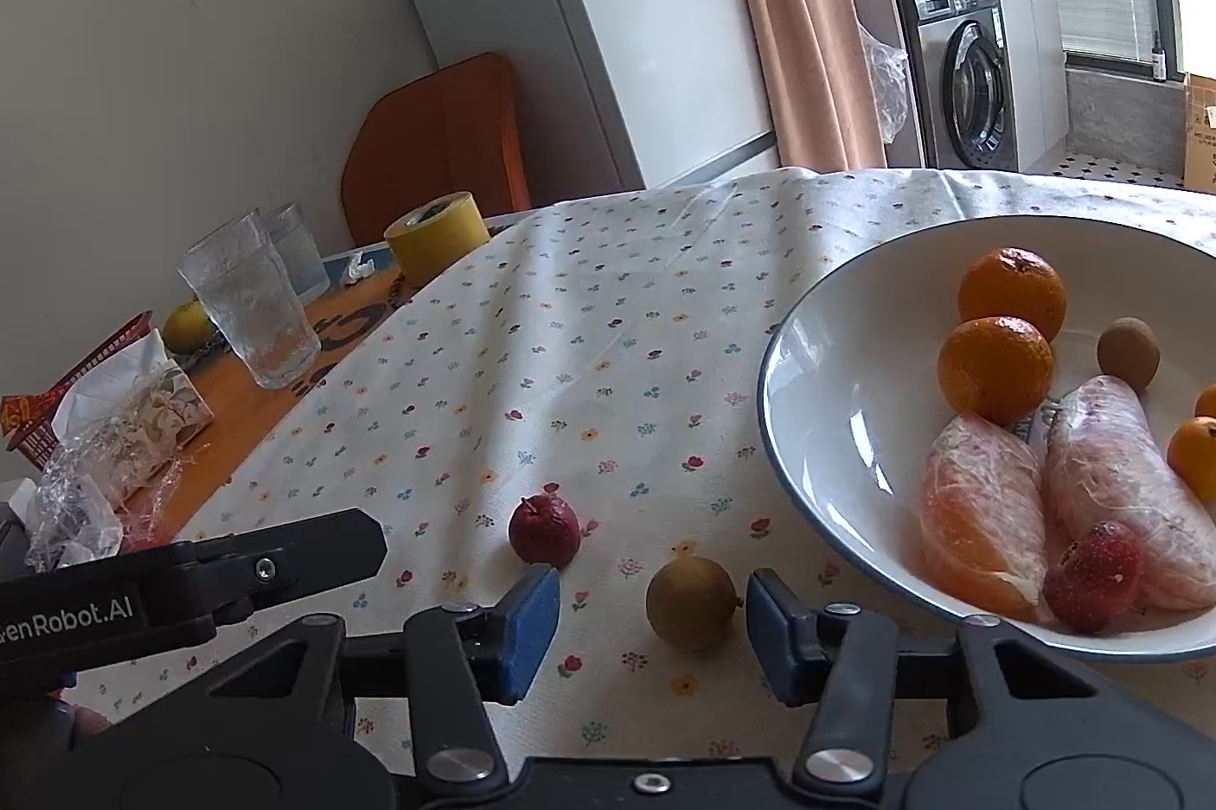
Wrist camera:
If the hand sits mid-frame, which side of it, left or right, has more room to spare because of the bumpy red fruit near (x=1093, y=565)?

Left

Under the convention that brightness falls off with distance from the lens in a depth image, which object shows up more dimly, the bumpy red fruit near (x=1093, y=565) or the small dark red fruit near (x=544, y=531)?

The small dark red fruit

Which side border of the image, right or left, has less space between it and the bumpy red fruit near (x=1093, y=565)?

Right

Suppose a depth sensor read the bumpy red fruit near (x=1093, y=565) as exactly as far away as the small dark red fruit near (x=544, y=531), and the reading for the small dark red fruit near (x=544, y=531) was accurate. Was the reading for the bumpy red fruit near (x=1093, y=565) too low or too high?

Too high

